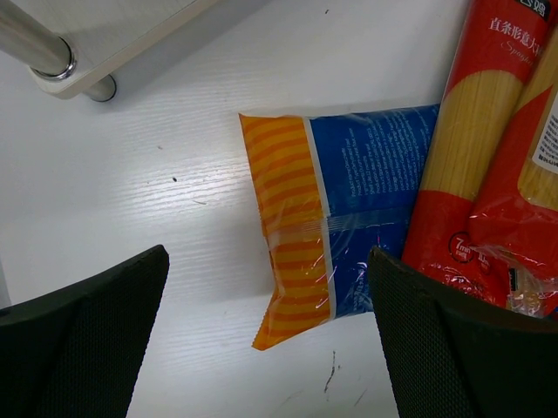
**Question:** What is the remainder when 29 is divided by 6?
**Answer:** 5

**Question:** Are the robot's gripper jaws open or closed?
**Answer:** Open

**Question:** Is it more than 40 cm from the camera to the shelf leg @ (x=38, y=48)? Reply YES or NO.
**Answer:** NO

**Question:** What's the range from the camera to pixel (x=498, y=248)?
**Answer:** around 20.9 cm

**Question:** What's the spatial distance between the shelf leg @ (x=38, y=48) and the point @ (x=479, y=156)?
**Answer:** around 28.5 cm

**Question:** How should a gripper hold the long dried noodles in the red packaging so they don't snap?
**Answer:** Gently, without bending them

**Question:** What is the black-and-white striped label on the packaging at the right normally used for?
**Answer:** It is a barcode, scanned to identify the product, for example at a checkout.

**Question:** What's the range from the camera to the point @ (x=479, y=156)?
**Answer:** around 23.7 cm

